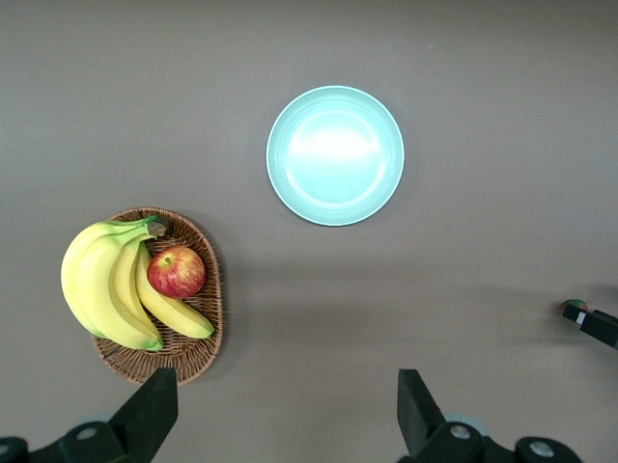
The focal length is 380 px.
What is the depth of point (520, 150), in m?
0.556
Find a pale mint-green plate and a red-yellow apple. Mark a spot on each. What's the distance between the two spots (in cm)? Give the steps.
Pale mint-green plate: at (335, 142), depth ≈ 54.9 cm
Red-yellow apple: at (177, 270), depth ≈ 50.8 cm
Gap across the image ≈ 28.6 cm
Depth gap = 54.9 - 50.8 = 4.1 cm
Straight-line distance = sqrt(gap across the image^2 + depth gap^2) = sqrt(28.6^2 + 4.1^2) = 28.9 cm
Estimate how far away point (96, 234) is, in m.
0.477
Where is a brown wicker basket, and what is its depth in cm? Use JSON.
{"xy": [189, 356], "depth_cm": 58.3}
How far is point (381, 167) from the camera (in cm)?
54.9
